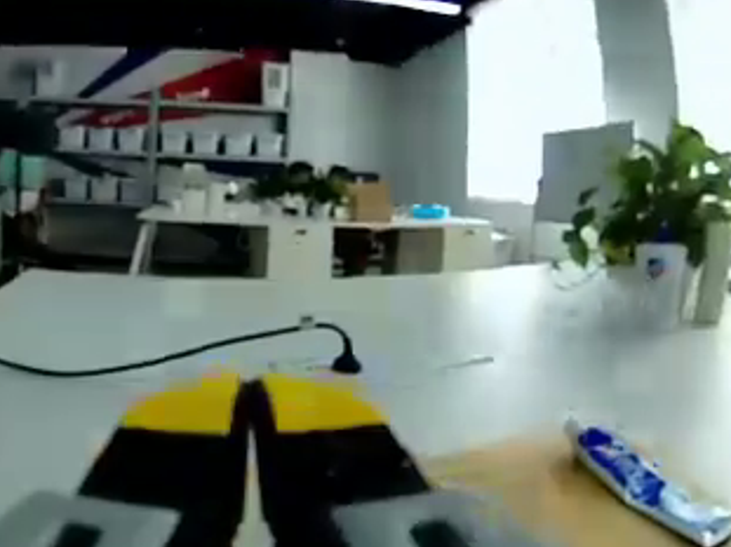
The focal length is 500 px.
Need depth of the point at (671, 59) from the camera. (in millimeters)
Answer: 2194 millimeters, roughly.
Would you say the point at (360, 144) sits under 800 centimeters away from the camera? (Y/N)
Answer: Y
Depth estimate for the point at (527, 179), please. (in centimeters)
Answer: Maybe 360.2 centimeters.
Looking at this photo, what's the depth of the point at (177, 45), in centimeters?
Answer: About 458.4 centimeters from the camera.
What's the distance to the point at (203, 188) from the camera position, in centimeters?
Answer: Approximately 297.9 centimeters.
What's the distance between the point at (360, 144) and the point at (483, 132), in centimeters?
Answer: Looks like 154.9 centimeters.
